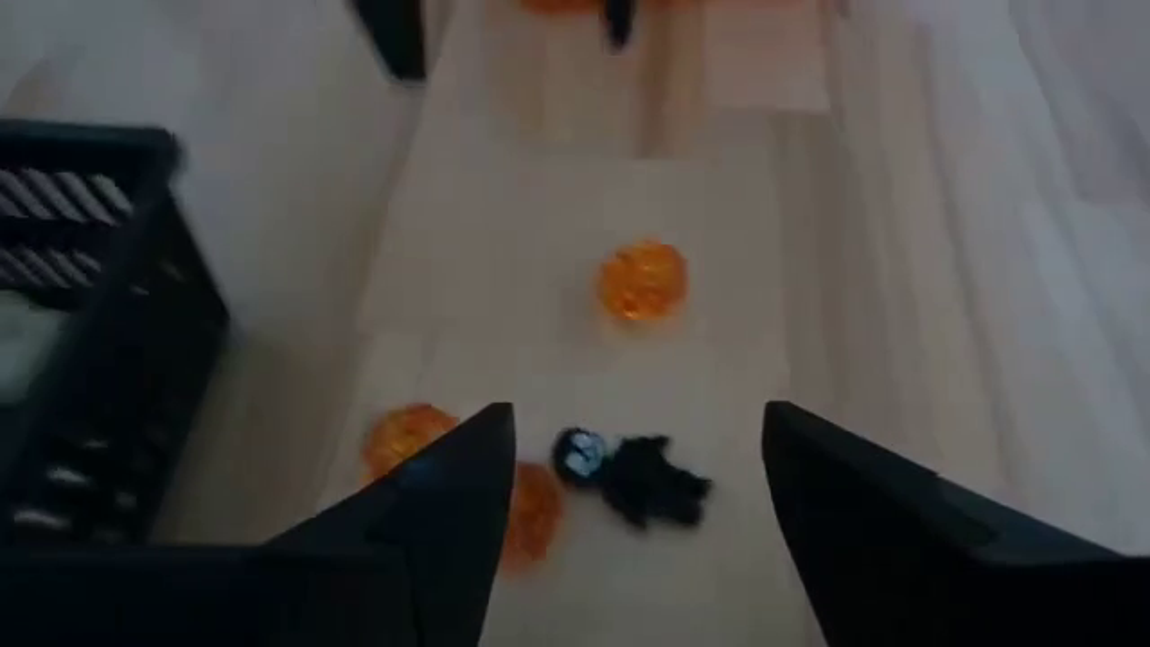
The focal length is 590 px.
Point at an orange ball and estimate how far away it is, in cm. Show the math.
Position in the image: (644, 270)
Edge pixels: (599, 281), (687, 281)
Span in the image = 687 - 599 = 88 px
Real span ≈ 2.2 cm
Depth = focal length * real span / span in the image = 590 * 2.2 / 88 = 14.8 cm
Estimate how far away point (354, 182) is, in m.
0.18
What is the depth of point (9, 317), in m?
0.14
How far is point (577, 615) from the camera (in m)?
0.12
